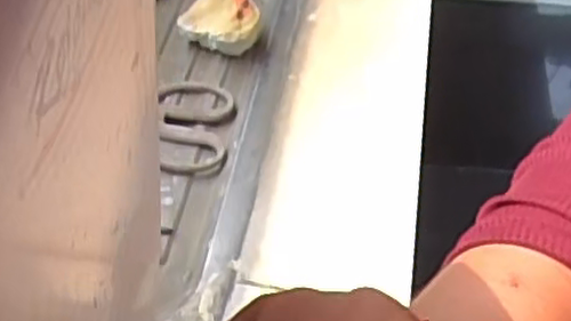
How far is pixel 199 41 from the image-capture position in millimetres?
590

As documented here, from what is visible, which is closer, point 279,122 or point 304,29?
point 279,122

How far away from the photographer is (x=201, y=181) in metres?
0.518

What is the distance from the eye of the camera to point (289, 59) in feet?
1.975

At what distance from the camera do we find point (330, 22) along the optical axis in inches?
24.29

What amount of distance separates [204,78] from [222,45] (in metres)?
0.029

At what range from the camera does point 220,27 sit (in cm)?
56.6

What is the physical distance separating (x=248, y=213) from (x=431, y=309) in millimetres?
258

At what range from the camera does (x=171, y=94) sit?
565 millimetres

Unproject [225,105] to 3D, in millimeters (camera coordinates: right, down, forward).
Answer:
(-43, -40, 554)

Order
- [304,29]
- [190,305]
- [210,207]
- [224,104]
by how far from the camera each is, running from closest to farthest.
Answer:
[190,305], [210,207], [224,104], [304,29]

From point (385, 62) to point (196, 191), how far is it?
19.2cm

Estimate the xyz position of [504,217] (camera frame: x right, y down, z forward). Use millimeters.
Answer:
(82, 21, 294)

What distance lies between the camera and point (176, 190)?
0.510 metres

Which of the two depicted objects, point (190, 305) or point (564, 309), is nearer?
point (564, 309)

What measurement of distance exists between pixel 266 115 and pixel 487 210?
0.271 m

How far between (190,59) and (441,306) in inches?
14.72

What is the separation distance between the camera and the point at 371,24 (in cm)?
62.6

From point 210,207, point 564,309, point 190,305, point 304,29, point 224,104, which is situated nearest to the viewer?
point 564,309

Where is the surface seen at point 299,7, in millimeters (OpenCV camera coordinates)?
(12, -125, 625)

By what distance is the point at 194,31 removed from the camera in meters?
0.579

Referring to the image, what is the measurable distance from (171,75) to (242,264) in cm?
17.8
